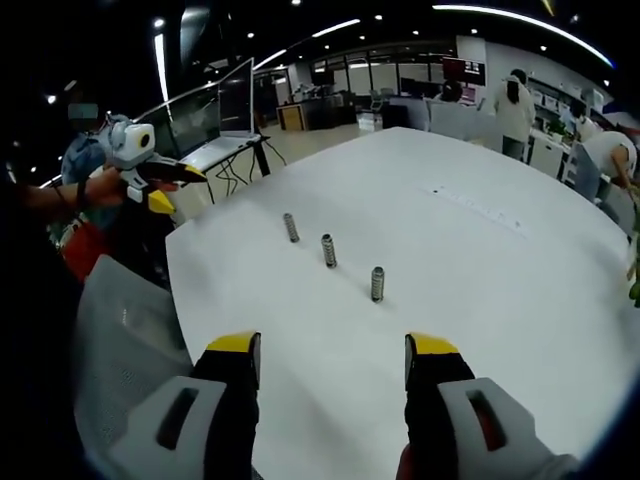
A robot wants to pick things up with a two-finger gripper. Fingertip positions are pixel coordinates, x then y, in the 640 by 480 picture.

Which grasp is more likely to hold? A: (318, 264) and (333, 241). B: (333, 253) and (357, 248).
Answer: A

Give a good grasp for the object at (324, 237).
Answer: [[317, 255], [341, 250]]

